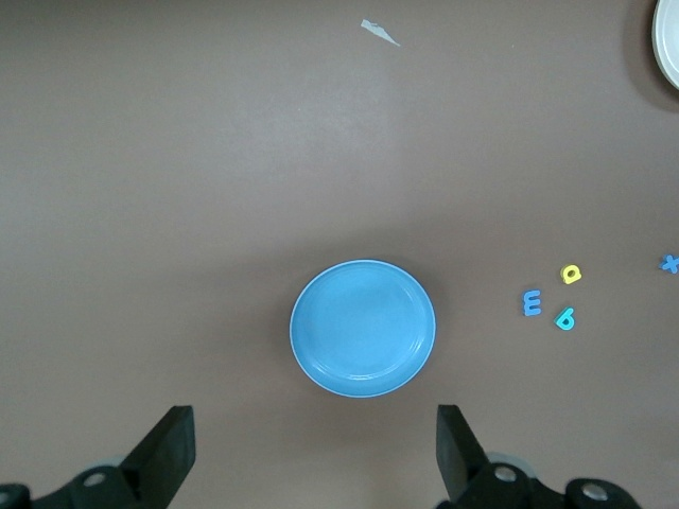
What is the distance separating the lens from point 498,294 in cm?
58.3

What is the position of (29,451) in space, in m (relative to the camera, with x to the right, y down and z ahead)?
(-0.451, 0.277, 0.588)

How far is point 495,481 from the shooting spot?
10.1 cm

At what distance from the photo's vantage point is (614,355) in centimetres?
61.2

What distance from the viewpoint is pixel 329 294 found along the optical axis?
562 mm

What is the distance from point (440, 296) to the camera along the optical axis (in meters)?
0.578

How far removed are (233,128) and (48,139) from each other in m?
0.231

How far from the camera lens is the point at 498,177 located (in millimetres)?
551

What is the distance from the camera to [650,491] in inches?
26.14

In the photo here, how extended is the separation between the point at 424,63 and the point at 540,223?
0.871 ft

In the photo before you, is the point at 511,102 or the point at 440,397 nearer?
the point at 511,102

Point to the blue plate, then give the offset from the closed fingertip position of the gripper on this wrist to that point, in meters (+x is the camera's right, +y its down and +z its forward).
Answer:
(363, 328), offset (0.039, 0.034, 0.410)

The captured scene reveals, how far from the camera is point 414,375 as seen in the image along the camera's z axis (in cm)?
59.9

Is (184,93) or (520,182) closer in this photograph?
(184,93)

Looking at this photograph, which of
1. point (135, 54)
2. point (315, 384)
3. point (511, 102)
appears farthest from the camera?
point (315, 384)

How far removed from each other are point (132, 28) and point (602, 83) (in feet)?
1.959

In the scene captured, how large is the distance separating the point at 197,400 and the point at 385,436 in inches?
11.07

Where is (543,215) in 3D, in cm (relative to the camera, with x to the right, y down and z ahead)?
(27.7, -6.0, 56.4)
